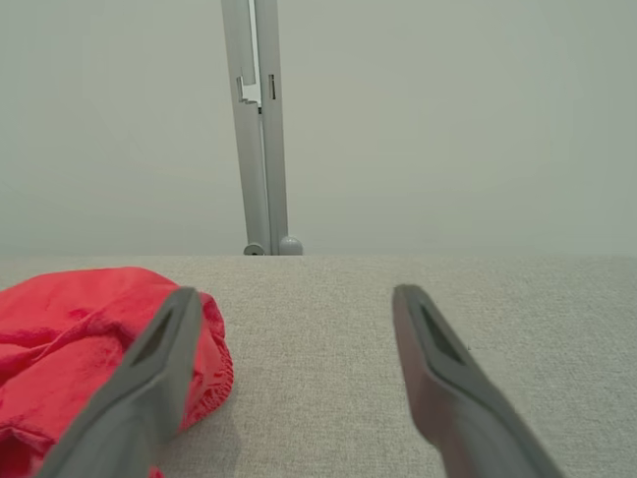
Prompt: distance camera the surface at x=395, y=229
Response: approx. 31.6 inches

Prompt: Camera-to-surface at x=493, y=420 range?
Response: approx. 2.9 inches

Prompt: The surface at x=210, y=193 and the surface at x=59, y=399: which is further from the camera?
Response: the surface at x=210, y=193

